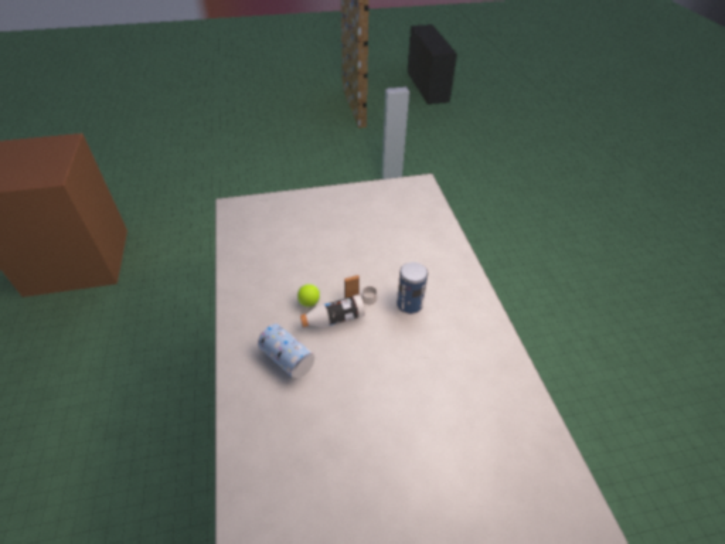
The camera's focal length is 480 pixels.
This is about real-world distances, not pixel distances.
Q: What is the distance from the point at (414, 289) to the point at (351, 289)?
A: 160 millimetres
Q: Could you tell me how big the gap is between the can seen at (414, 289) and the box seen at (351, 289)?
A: 93 millimetres
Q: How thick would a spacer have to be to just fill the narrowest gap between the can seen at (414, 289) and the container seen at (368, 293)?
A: 49 millimetres
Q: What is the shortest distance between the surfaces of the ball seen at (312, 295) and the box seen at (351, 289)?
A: 59 millimetres
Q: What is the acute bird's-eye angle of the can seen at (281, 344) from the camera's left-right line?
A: 43 deg
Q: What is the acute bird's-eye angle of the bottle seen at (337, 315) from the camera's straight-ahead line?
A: 70 deg
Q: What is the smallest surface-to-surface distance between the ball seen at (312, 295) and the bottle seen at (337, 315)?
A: 17 millimetres
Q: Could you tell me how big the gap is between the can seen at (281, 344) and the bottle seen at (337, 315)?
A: 41 millimetres
